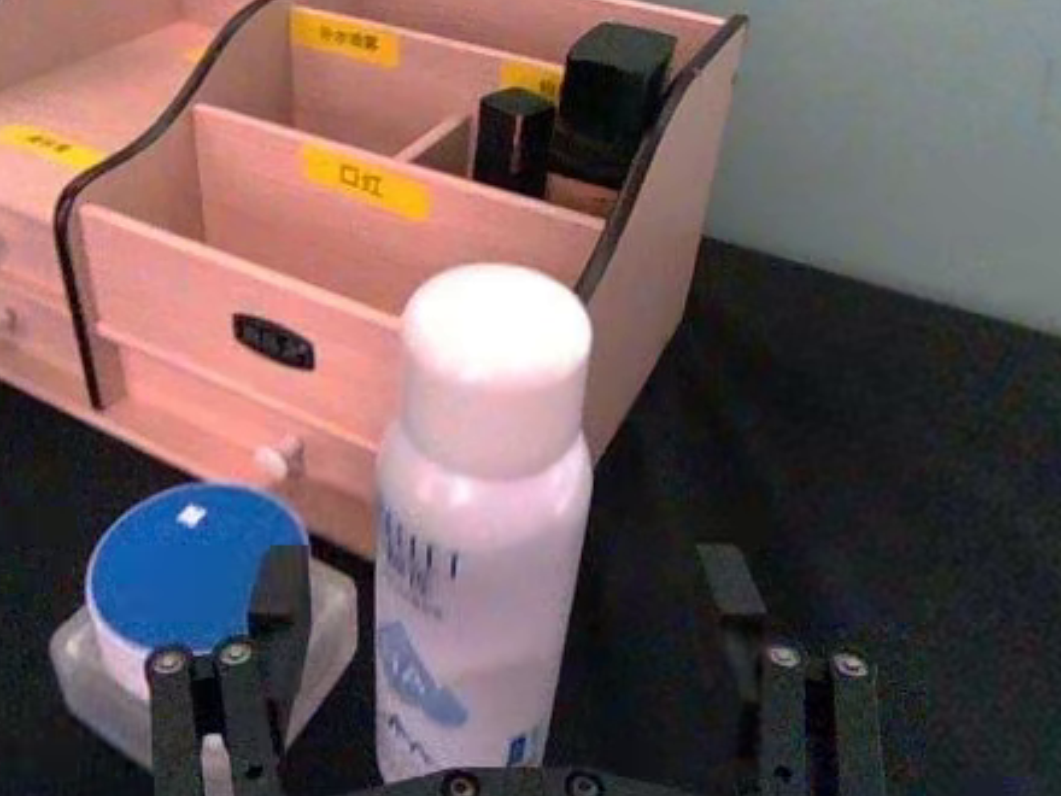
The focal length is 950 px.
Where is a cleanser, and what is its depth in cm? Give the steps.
Pixel: (476, 519)
Endpoints: (376, 522), (585, 526)
Span in the image = √((585 - 376)² + (526 - 522)²) = 209 px
Actual span ≈ 4.1 cm
Depth = focal length × actual span / span in the image = 950 × 4.1 / 209 = 18.6 cm
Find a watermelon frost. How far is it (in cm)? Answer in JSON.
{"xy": [186, 597], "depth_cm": 22.6}
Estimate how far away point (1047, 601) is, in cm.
30.0
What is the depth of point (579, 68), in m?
0.281
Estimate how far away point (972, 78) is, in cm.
40.3
